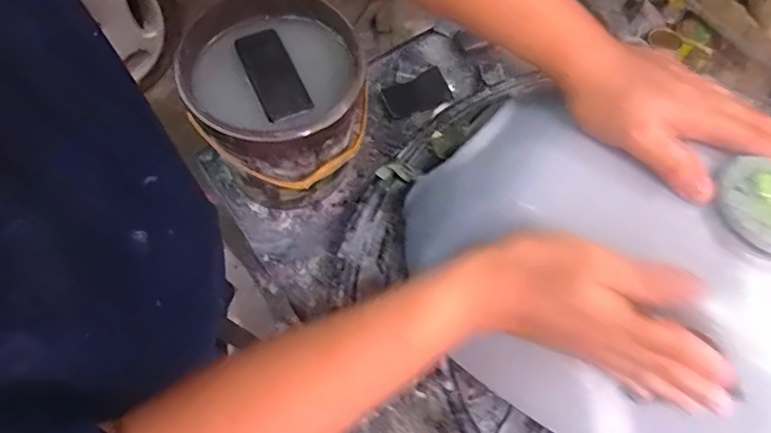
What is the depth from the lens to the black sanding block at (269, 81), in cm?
68.2
